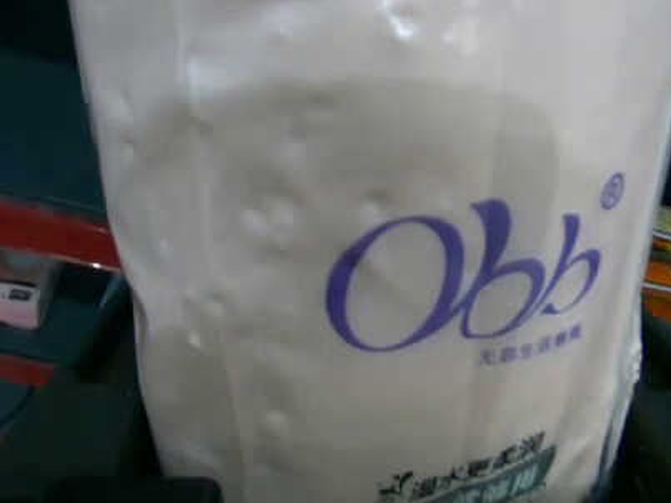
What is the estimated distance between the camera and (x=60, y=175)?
396 mm

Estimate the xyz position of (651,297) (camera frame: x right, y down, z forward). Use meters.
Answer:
(0.238, 0.035, 0.421)

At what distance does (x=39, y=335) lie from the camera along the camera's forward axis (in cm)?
72.5

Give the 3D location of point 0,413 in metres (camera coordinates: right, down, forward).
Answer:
(-0.640, 0.310, 1.019)

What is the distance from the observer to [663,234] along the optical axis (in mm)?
440

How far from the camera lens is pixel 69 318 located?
742 millimetres

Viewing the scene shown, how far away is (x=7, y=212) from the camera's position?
38.2 cm

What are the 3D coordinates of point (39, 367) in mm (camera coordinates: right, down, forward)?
(-395, 154, 712)

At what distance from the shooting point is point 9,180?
38.5 centimetres

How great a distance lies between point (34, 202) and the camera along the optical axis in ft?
1.257

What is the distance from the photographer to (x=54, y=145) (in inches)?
16.08

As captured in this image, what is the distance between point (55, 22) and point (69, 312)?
16.79 inches

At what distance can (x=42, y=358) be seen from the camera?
2.334 ft
